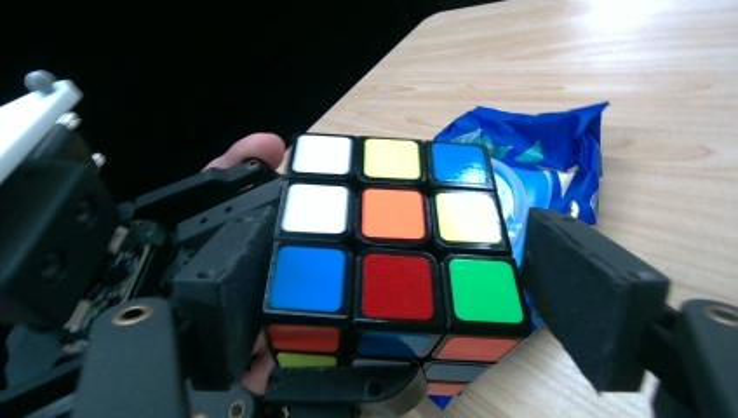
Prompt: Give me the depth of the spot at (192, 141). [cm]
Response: 94.9

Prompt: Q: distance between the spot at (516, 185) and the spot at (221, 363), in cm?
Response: 21.1

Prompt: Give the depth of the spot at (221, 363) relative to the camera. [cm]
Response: 6.7

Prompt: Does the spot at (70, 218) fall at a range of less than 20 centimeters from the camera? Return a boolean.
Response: true

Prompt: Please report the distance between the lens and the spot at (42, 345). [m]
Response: 0.112

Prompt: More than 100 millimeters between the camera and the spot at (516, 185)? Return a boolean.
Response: true

